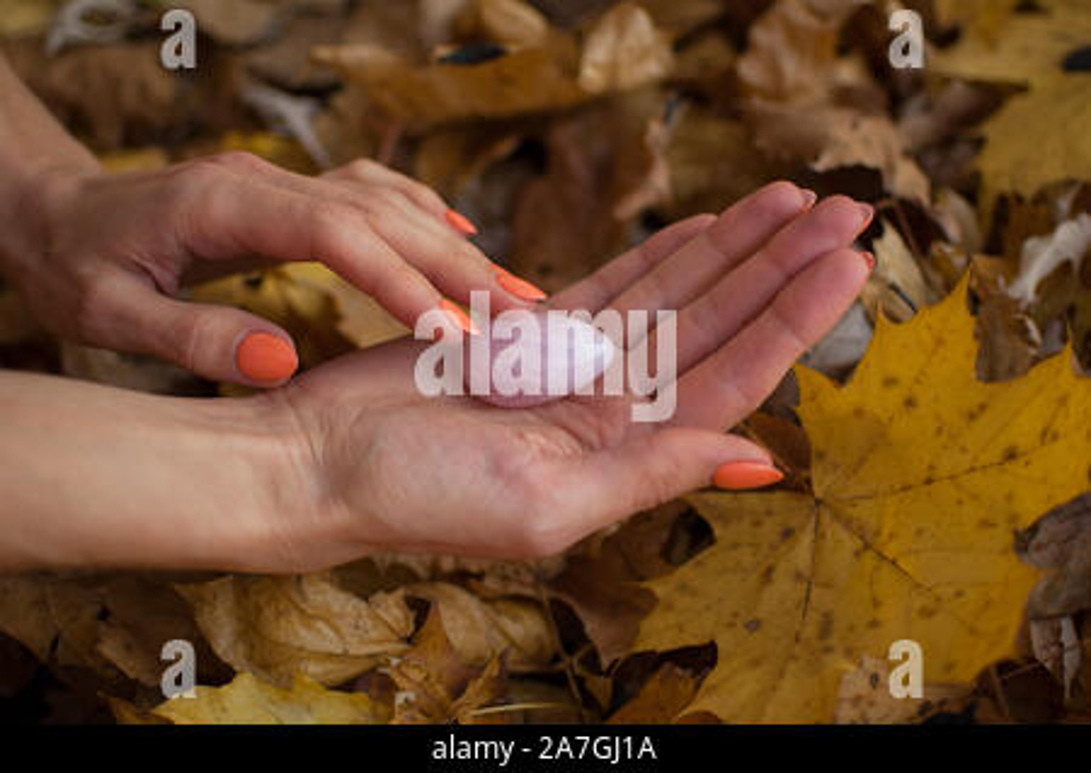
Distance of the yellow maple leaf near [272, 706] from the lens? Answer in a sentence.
The estimated depth of the yellow maple leaf near [272, 706] from the camera is 417 millimeters.
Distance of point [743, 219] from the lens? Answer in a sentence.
The estimated depth of point [743, 219] from the camera is 443 millimeters.
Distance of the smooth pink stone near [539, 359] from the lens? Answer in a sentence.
The estimated depth of the smooth pink stone near [539, 359] from the camera is 431 millimeters.
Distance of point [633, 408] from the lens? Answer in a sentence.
The estimated depth of point [633, 408] from the camera is 423 millimeters.
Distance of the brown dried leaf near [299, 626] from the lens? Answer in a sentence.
The estimated depth of the brown dried leaf near [299, 626] from the camera is 438 millimeters.
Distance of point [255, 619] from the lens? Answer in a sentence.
The estimated depth of point [255, 619] from the camera is 437 millimeters.
